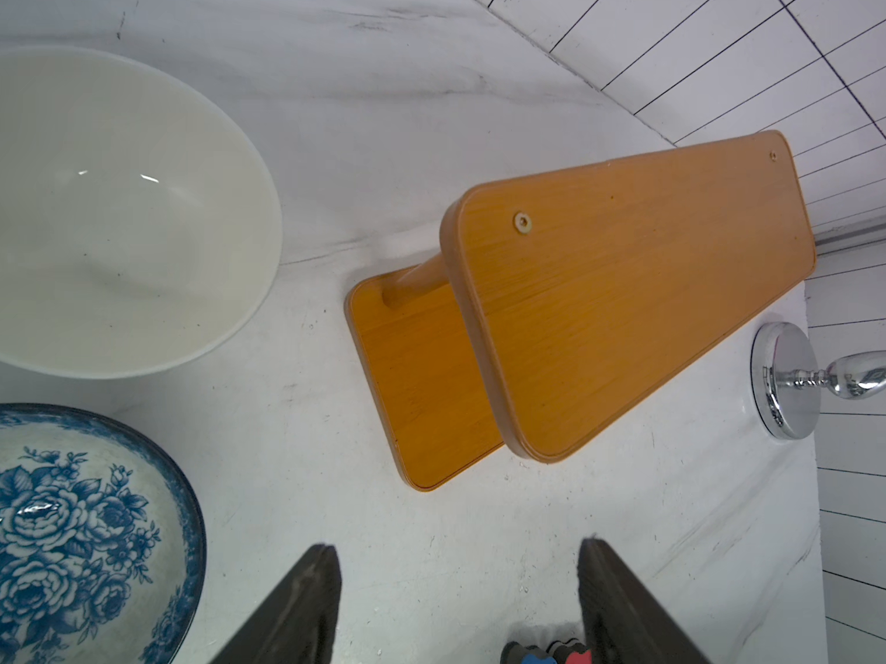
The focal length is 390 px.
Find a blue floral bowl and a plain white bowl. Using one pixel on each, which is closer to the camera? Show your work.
Blue floral bowl: pixel (18, 546), depth ≈ 16.3 cm
Plain white bowl: pixel (68, 212), depth ≈ 18.6 cm
Comparison: 16.3 < 18.6
Closer to the camera: blue floral bowl
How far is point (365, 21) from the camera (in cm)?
28.3
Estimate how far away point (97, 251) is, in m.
0.190
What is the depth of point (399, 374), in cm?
25.7
